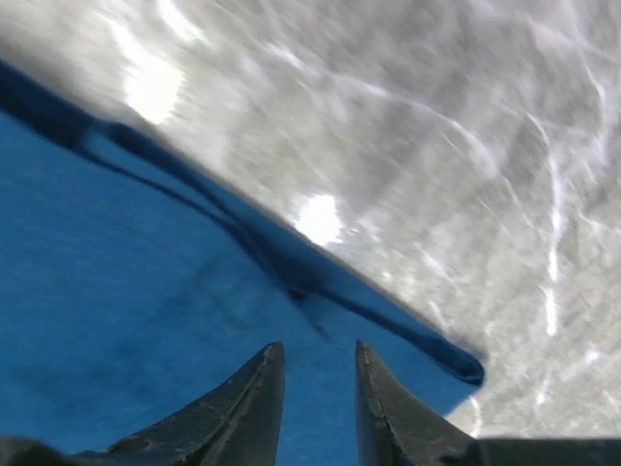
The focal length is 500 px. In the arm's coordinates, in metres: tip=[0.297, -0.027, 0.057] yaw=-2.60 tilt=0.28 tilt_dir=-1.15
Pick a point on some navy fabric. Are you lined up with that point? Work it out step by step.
Navy fabric: pixel (102, 284)
Going straight down, the gripper lands at: (318, 276)
Offset right in the image ≈ -0.081 m
Offset up in the image ≈ -0.001 m
Image right, in the arm's axes = (cos(yaw), sin(yaw)) = (cos(-2.60), sin(-2.60)) = (-0.857, -0.516)
Image up, in the arm's axes = (-sin(yaw), cos(yaw)) = (0.516, -0.857)
Move = offset right * image right + offset up * image up = -0.081 * (-0.857, -0.516) + (-0.001) * (0.516, -0.857) = (0.069, 0.043) m
New position = tip + move = (0.297, -0.027) + (0.069, 0.043) = (0.366, 0.016) m
Length of the move = sqrt(0.069^2 + 0.043^2) = 0.081 m
Lined up (within 0.02 m)? 0.081 >= 0.02, so no
